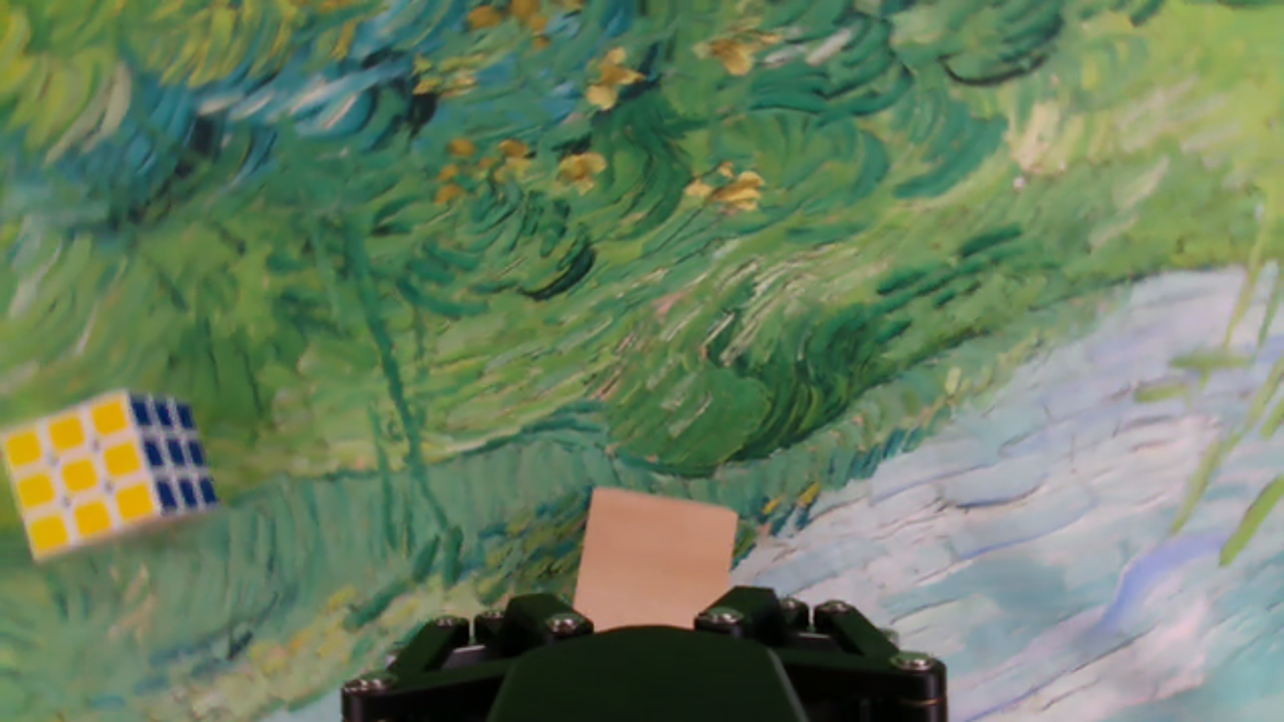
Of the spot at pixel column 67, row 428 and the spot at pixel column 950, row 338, the spot at pixel column 950, row 338 is lower.
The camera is 0.432 meters above the table.
